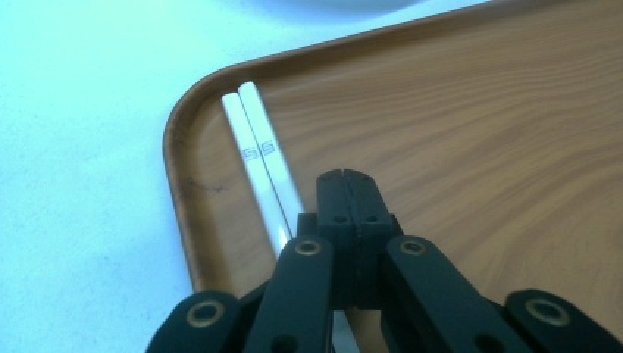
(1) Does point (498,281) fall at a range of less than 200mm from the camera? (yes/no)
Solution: yes
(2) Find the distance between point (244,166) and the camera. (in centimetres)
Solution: about 11.7cm
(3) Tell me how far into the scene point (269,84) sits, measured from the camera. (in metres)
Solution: about 0.132m
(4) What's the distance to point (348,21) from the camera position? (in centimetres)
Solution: about 16.1cm
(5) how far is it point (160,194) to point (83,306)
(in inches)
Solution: about 1.6in
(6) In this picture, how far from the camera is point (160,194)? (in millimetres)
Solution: about 116mm
